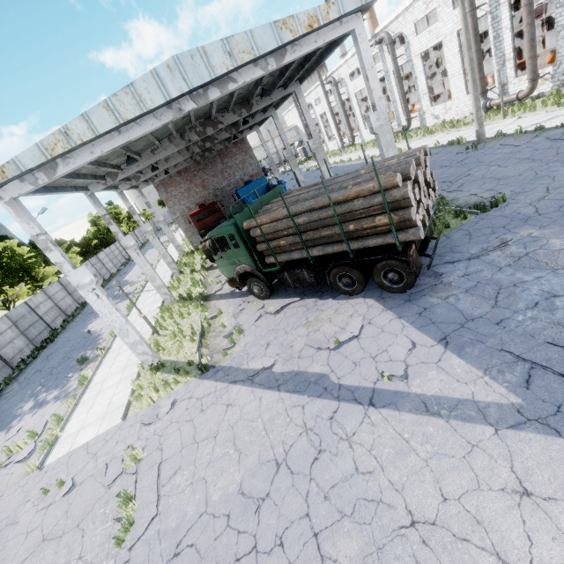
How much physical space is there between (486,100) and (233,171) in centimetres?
2335

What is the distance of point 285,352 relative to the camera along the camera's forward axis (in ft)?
29.2

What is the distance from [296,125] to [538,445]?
71913 mm

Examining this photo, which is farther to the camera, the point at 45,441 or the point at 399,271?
the point at 45,441

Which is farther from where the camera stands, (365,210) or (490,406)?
(365,210)

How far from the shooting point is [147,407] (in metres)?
9.66

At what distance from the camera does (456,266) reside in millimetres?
8727

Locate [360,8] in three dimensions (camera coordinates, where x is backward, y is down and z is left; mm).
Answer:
(-9617, -9332, -2690)

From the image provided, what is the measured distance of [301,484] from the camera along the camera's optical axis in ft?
17.5

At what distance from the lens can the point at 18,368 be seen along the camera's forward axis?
20.5 m

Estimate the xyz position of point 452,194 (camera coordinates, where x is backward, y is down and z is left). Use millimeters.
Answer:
(-13414, -4171, -8111)

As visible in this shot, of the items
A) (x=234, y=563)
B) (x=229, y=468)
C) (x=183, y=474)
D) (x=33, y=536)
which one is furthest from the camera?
(x=33, y=536)

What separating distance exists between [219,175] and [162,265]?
11751mm

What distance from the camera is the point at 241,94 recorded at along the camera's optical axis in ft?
47.0

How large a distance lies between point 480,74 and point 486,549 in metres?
31.6

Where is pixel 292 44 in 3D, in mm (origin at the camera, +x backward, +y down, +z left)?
(-9547, -8040, -343)

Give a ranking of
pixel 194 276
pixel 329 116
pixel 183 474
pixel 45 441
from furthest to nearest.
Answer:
pixel 329 116, pixel 194 276, pixel 45 441, pixel 183 474

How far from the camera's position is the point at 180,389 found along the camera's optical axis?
9.73 m

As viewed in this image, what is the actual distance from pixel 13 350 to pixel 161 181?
18657 mm

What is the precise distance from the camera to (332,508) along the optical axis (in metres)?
4.77

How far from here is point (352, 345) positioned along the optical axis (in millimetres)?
7859

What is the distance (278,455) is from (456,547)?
3.31 metres

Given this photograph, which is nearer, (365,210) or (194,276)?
(365,210)
